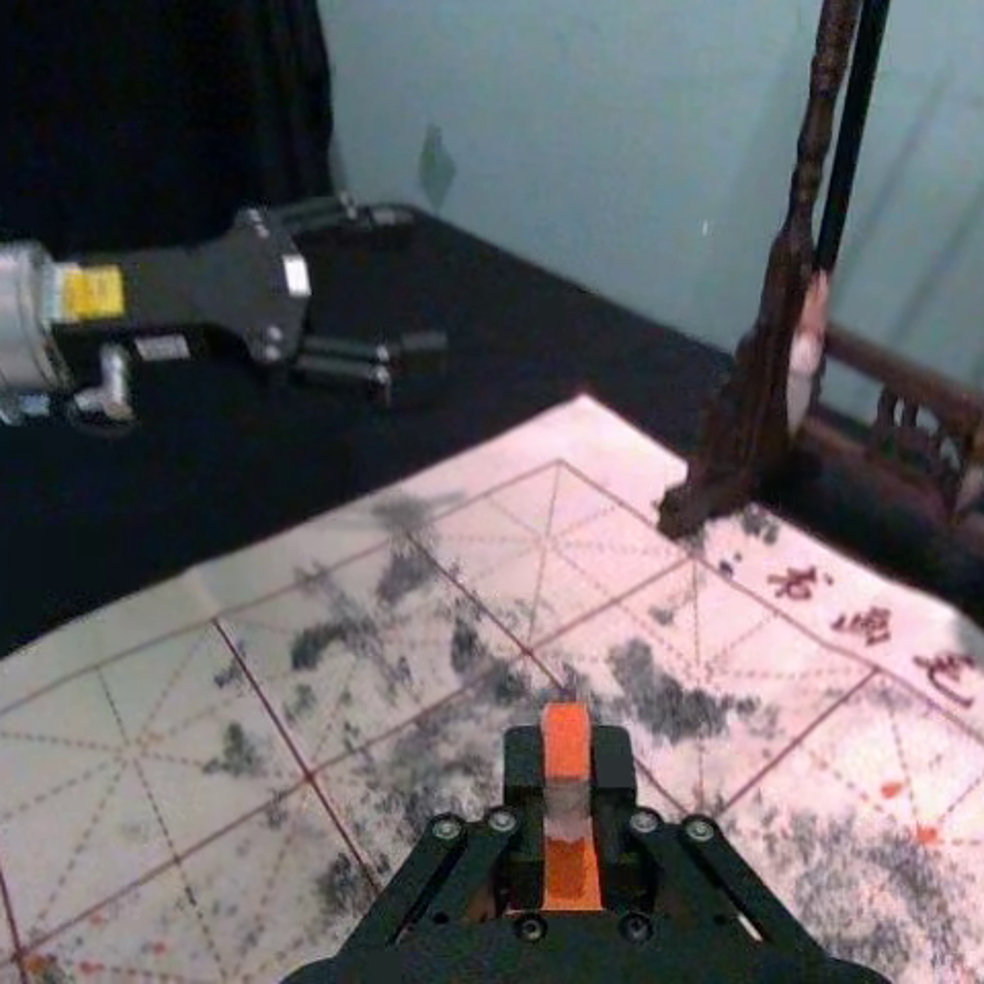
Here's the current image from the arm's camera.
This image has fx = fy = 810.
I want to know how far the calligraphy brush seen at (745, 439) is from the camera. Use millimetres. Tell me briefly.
Depth: 381 mm.
